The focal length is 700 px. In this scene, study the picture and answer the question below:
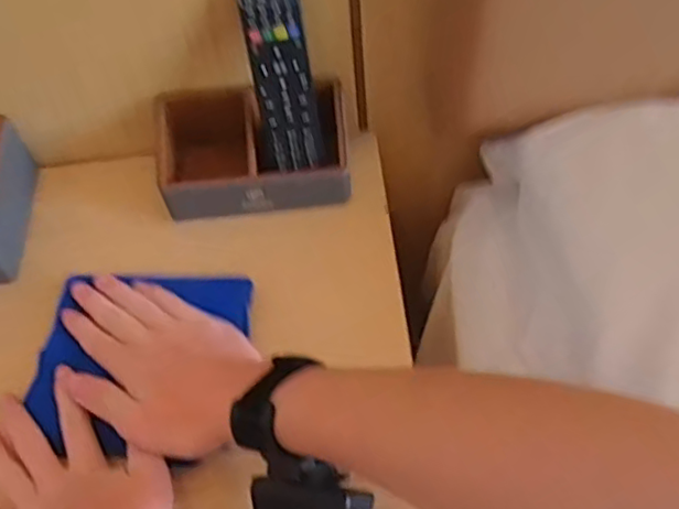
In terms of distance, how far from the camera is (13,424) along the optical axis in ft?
1.631

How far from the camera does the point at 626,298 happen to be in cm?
46.4

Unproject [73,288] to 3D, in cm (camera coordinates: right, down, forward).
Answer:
(-20.9, 2.6, 55.2)

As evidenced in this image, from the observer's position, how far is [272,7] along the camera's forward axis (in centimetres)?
51.5

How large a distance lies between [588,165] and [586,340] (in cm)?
13.9

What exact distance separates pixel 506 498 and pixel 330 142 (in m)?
0.347

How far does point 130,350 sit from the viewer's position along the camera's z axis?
509 millimetres

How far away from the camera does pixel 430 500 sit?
0.329 meters

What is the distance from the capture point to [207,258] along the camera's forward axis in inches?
22.96

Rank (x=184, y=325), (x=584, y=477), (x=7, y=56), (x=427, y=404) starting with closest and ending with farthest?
1. (x=584, y=477)
2. (x=427, y=404)
3. (x=184, y=325)
4. (x=7, y=56)

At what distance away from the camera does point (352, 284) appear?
1.817 ft

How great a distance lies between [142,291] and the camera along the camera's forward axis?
0.541 metres

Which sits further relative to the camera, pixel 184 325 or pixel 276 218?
pixel 276 218

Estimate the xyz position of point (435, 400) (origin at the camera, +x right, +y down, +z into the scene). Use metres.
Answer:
(0.043, 0.066, 0.315)

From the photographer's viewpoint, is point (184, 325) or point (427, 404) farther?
point (184, 325)

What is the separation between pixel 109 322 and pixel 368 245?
20.8 centimetres

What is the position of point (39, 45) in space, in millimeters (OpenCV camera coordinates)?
(-244, -169, 570)

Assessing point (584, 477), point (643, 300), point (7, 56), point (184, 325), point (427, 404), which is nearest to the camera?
point (584, 477)

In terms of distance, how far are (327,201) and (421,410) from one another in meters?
0.291

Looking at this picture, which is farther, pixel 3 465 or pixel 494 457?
pixel 3 465

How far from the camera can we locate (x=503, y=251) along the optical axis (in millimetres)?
587

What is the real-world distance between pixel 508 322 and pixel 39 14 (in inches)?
17.60

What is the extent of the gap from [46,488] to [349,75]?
1.278 feet
